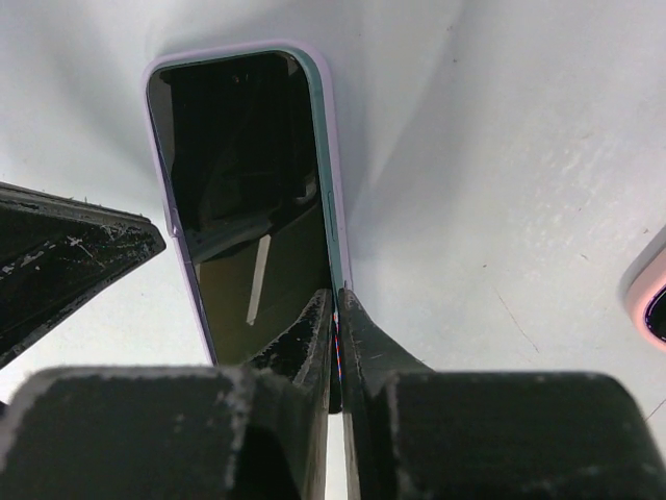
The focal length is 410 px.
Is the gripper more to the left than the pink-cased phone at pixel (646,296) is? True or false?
true
